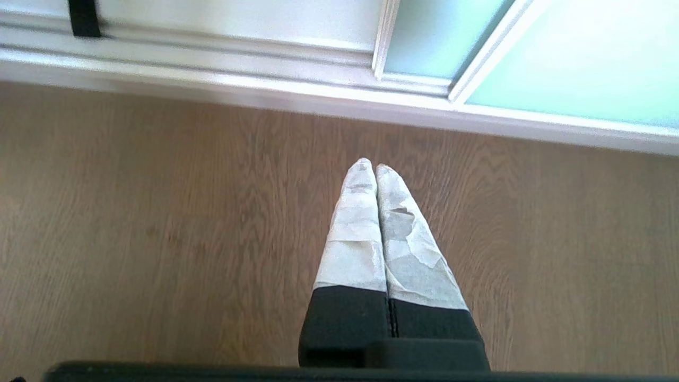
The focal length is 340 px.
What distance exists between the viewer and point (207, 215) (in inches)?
24.88

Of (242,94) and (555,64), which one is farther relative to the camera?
(242,94)

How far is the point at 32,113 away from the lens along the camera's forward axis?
653mm

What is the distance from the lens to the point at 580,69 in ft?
1.45

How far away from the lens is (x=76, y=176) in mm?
636

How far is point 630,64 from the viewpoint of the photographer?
42.1cm

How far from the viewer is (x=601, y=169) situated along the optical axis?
0.68 meters

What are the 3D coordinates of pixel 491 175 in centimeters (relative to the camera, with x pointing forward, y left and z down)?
(66.1, -29.3, -3.2)

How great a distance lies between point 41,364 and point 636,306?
3.566ft

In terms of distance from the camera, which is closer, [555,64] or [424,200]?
[555,64]

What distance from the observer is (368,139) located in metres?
0.66

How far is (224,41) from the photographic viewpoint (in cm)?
60.7

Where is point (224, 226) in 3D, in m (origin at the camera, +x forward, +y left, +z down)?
(0.629, 0.215, 0.064)

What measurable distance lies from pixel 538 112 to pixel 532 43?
8.44 inches

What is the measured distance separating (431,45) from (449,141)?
22.3 cm

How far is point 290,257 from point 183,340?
0.24 meters

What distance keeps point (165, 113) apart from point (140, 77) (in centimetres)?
7.8

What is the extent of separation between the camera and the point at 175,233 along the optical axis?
2.051 ft

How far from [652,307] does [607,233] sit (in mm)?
163

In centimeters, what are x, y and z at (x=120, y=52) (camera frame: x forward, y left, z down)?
(59.8, 39.1, -24.9)
